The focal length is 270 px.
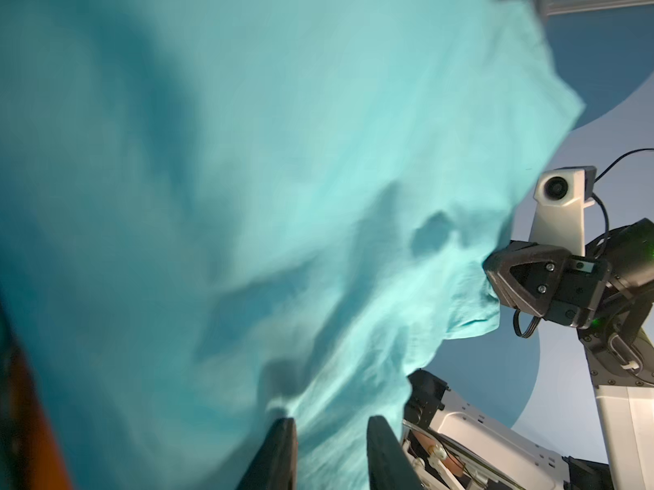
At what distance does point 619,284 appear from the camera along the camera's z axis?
0.280m

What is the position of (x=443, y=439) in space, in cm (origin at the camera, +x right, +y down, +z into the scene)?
(20.4, 31.7, 46.4)

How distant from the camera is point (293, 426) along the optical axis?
0.087 metres

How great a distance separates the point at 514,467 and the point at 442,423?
0.111 meters

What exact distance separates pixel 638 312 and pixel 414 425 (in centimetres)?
35.3

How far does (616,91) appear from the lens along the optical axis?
0.542 meters

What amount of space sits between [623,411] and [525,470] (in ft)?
0.570

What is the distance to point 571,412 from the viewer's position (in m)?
0.641

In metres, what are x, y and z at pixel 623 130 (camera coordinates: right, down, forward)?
(0.602, -0.217, 0.544)

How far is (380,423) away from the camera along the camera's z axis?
0.081 m

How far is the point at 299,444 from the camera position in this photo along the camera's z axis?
123 millimetres

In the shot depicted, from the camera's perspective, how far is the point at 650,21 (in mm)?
504

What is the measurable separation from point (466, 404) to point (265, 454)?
529mm

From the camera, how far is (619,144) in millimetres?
549

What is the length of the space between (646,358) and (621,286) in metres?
0.084

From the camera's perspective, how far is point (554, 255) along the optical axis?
262 mm

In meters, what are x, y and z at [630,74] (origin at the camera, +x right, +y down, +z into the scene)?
(0.595, -0.313, 0.528)
